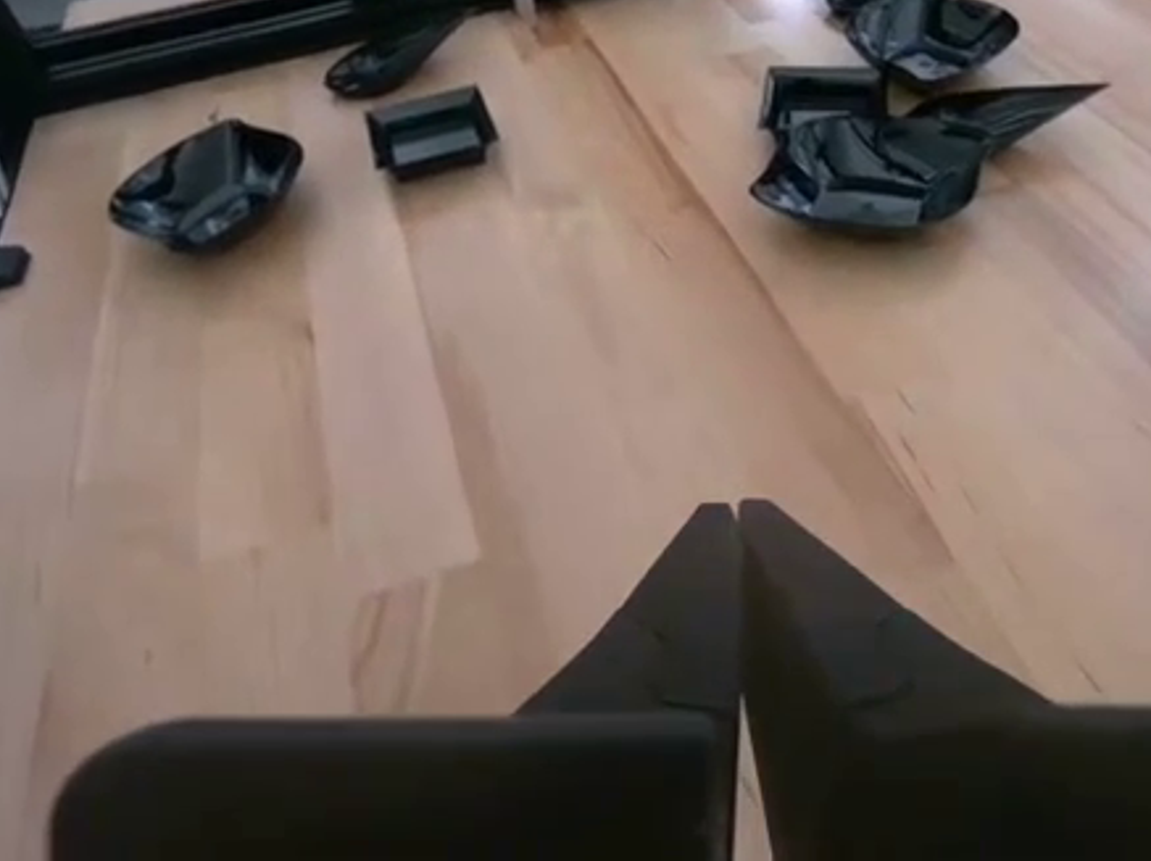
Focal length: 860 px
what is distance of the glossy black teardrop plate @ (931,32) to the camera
46.7 cm.
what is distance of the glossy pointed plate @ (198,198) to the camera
40.4 cm.
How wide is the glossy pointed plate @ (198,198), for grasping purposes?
8.4 cm.
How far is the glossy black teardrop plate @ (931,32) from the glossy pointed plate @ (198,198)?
38.8 cm.
